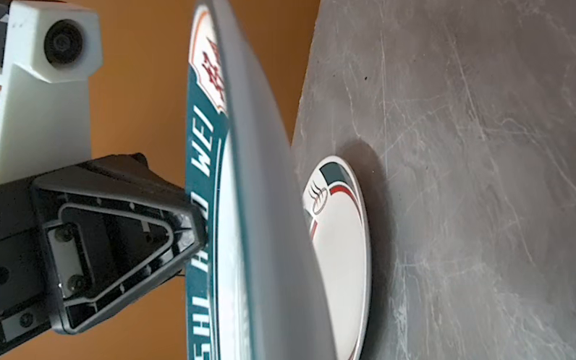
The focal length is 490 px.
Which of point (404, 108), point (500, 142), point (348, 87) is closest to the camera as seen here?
point (500, 142)

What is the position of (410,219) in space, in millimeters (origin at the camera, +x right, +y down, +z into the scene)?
(79, 22, 307)

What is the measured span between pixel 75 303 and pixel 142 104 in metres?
0.429

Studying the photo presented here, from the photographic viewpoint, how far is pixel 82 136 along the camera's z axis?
0.247 m

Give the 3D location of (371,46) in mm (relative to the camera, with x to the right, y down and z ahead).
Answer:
(71, -106, 398)

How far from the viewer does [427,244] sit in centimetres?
28.5

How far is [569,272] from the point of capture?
186 millimetres

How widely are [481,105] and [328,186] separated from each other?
0.200m

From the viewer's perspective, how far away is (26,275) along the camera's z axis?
0.223 metres

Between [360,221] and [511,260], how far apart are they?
0.149 meters

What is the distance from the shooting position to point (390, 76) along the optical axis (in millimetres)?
358

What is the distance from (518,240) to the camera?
0.702 ft

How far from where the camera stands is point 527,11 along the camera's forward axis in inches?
8.66

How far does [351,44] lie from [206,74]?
0.991 ft

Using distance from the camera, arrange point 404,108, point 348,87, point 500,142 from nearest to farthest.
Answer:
1. point 500,142
2. point 404,108
3. point 348,87

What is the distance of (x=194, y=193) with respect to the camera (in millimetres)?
202

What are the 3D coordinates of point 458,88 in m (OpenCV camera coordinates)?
(0.098, -0.050, 0.269)

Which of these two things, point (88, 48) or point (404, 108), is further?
point (404, 108)

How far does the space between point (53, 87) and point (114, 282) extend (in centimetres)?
8.8

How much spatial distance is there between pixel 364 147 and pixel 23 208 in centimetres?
24.8

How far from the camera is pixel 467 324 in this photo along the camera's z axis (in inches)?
9.63

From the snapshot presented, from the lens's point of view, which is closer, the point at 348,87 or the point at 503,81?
the point at 503,81

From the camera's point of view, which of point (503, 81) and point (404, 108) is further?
point (404, 108)
